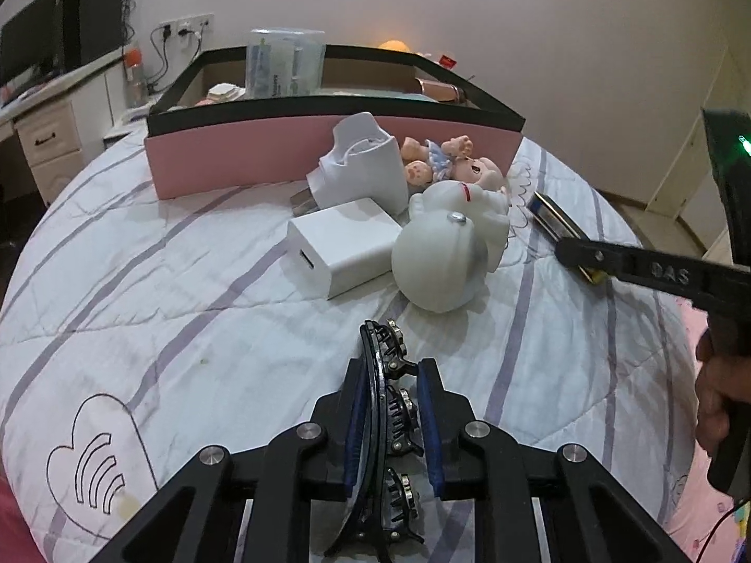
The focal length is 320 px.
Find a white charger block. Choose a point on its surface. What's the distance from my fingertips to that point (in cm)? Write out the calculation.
Where the fingertips would meet: at (387, 370), depth: about 13.1 cm
White charger block: at (342, 246), depth: about 14.3 cm
Ahead = object depth - fingertip depth = 14.3 - 13.1 = 1.2 cm
Right of the fingertips: about -2.0 cm
Down from the fingertips: about -5.3 cm
Distance = sqrt(ahead^2 + right^2 + down^2) = sqrt(1.2^2 + (-2.0)^2 + (-5.3)^2) = 5.8 cm
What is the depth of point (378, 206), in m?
0.169
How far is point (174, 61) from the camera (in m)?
0.865
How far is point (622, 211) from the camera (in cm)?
214.4
